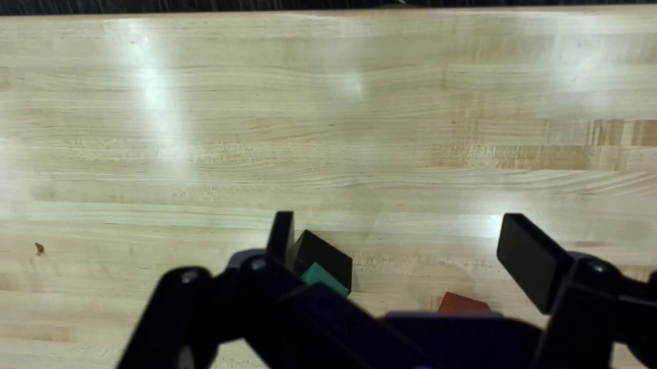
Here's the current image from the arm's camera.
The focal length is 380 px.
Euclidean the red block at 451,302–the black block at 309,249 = 17.3 centimeters
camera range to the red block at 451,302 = 42.3 centimeters
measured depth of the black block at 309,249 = 39.8 centimeters
